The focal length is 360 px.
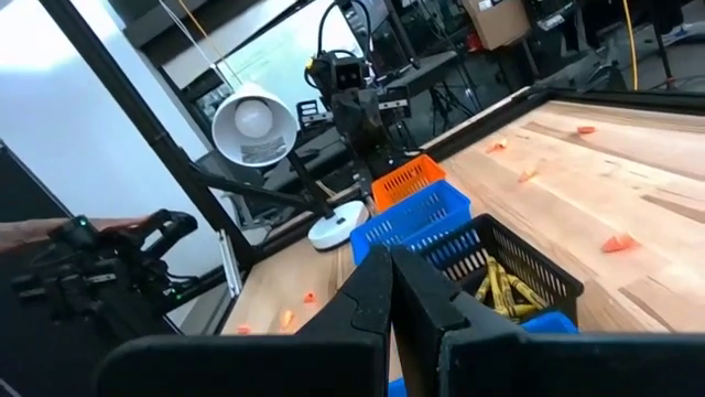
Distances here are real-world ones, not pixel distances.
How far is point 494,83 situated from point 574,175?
11.040 feet

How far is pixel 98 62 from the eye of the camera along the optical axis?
66.0 cm

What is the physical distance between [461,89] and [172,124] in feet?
9.09

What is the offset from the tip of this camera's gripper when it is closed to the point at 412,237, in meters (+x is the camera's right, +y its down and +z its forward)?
(0.048, 0.025, 0.286)

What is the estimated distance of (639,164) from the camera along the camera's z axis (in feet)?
1.30

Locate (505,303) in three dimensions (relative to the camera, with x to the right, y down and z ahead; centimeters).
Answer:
(12.8, 9.2, 31.2)

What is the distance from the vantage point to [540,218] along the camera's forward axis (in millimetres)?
408

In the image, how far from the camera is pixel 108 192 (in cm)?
257.4

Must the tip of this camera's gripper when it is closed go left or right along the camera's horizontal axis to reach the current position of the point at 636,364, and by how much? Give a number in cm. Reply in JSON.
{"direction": "right", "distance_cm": 1.7}

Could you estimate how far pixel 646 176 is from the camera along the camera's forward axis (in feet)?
1.22

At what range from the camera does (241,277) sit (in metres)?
0.77

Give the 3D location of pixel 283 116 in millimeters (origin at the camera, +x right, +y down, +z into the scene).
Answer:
(-125, -135, 587)

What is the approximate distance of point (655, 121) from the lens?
0.45 m

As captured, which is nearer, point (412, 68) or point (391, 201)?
point (391, 201)

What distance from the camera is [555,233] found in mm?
374

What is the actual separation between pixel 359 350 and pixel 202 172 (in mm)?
781

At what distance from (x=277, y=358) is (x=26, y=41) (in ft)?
11.66

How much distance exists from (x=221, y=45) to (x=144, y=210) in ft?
5.44

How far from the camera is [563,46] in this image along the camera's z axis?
3.09 m

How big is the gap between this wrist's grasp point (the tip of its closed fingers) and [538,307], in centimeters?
23.9

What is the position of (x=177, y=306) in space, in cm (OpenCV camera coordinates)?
(-42.8, 25.4, 83.6)

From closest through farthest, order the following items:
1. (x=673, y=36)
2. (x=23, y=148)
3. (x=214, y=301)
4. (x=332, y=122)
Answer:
(x=332, y=122)
(x=214, y=301)
(x=23, y=148)
(x=673, y=36)

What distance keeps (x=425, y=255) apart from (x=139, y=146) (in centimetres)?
324.8

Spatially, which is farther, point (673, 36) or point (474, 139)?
point (673, 36)

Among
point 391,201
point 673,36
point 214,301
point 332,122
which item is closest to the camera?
point 332,122

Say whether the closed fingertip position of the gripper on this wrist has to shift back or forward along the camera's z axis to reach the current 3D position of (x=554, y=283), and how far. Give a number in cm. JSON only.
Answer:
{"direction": "forward", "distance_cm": 15.6}

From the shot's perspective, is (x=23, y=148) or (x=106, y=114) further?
(x=106, y=114)
